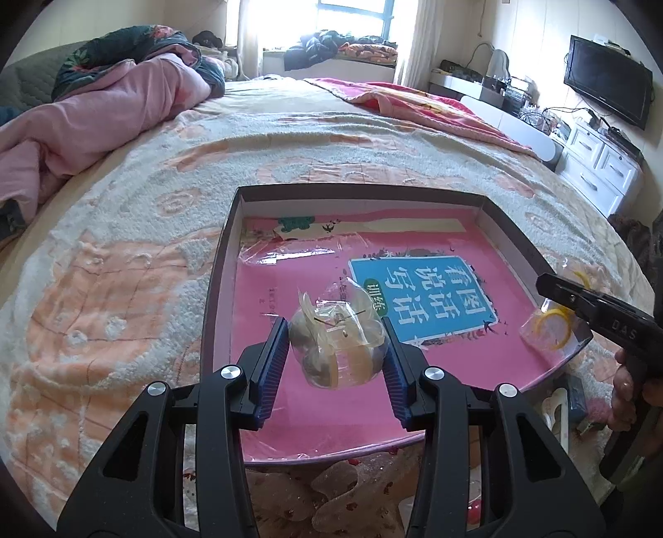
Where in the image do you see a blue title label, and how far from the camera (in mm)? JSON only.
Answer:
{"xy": [419, 298], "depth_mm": 194}

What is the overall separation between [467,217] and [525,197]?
0.252m

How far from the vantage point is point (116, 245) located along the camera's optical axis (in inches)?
8.42

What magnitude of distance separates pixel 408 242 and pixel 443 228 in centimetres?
6.3

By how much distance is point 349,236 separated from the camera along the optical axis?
0.245m

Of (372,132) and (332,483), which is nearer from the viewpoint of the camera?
(332,483)

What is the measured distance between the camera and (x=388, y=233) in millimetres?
256

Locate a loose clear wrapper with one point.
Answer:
(286, 252)

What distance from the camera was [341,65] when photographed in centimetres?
202.4

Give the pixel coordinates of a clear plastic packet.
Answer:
[337, 343]

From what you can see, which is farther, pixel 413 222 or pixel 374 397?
pixel 413 222

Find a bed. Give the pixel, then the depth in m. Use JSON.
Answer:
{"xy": [124, 269], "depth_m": 0.194}

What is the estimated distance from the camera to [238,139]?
39.3 centimetres

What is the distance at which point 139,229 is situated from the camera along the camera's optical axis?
237 millimetres

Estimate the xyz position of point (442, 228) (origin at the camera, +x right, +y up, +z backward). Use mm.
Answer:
(129, 41, -275)

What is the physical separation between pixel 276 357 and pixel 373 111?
0.734 metres

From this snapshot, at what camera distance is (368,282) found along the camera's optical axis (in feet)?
0.658

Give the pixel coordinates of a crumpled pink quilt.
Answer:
(103,116)

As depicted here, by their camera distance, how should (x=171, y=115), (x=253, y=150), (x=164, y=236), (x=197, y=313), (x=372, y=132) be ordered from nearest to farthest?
(x=197, y=313), (x=164, y=236), (x=253, y=150), (x=372, y=132), (x=171, y=115)

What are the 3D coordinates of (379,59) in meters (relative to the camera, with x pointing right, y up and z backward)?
(0.516, 2.153, -2.016)

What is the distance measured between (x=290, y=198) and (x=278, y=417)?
19.7 cm

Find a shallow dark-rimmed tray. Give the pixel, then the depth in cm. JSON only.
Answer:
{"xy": [216, 289], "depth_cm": 14.7}

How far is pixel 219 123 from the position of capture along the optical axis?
504 mm
